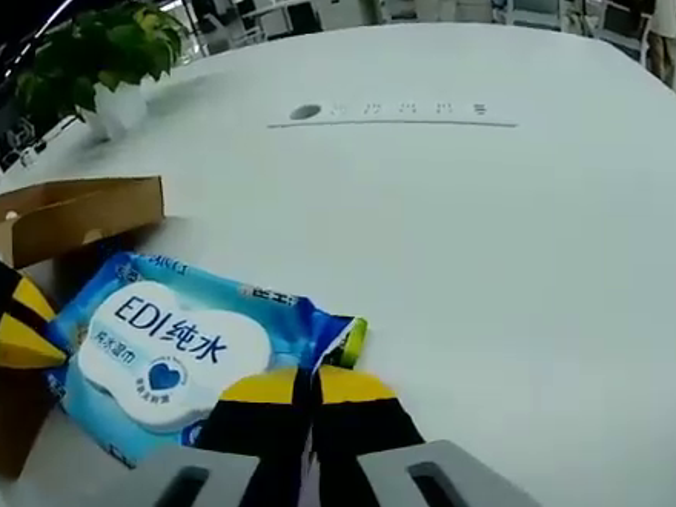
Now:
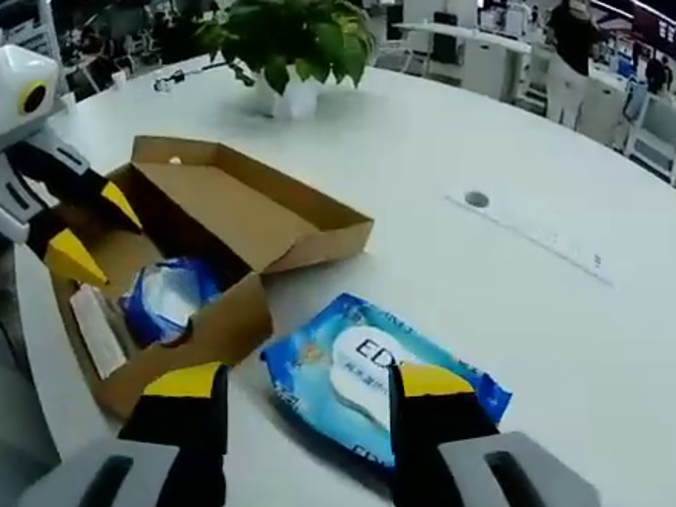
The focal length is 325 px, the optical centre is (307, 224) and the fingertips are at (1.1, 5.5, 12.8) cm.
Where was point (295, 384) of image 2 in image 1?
[67, 376]
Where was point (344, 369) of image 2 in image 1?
[94, 341]
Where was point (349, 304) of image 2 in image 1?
[122, 264]
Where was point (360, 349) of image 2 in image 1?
[119, 312]
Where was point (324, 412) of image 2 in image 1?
[83, 402]
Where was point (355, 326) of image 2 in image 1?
[125, 286]
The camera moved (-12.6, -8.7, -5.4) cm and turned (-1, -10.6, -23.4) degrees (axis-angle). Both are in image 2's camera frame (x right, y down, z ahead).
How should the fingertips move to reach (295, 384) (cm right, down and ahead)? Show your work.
Same point in image 1: (67, 376)
Lens distortion: too large to triangulate
Depth by eye ≈ 21.1 cm
Right of the camera ≈ -0.9 cm
Down from the camera ≈ 11.4 cm
From the fingertips = (right, down, depth) − fingertips = (-0.9, 11.4, 21.1) − (1.1, 5.5, 12.8) = (-2.0, 5.9, 8.3) cm
Between the fingers? no
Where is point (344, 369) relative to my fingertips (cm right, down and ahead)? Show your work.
Same point in image 1: (94, 341)
Lens distortion: too large to triangulate
Depth by eye ≈ 21.2 cm
Right of the camera ≈ 2.6 cm
Down from the camera ≈ 10.2 cm
From the fingertips = (right, down, depth) − fingertips = (2.6, 10.2, 21.2) − (1.1, 5.5, 12.8) = (1.5, 4.7, 8.4) cm
Between the fingers? no
